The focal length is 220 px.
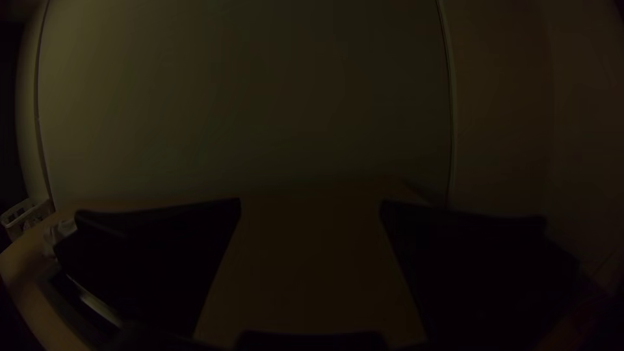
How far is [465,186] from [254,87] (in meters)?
0.742

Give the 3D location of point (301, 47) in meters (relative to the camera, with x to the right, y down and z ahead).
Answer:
(-0.025, -0.262, 0.536)

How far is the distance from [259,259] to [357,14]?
0.619 metres

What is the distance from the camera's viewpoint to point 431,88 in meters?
0.598

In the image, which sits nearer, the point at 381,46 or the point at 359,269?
the point at 359,269

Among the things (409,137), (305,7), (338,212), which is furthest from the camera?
(409,137)

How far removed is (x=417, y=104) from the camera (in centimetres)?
60.0

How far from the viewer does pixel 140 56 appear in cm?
47.8

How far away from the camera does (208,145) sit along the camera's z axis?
554 mm

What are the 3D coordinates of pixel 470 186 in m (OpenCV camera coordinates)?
(0.544, 0.132, 0.614)

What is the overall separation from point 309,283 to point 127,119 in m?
0.669

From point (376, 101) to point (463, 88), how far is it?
1.054 ft

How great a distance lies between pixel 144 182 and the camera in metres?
0.550

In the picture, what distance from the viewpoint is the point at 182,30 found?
1.585 ft

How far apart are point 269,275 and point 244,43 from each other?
20.61 inches

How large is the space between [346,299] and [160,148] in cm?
60.3

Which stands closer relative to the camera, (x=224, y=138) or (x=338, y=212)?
(x=338, y=212)

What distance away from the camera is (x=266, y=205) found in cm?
47.8

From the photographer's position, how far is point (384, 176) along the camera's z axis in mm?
573

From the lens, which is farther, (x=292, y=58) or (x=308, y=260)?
(x=292, y=58)

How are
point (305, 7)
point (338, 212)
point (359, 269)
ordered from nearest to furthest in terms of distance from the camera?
1. point (359, 269)
2. point (338, 212)
3. point (305, 7)

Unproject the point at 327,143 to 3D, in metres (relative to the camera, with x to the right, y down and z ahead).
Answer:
(0.043, -0.013, 0.588)

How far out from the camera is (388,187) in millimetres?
498
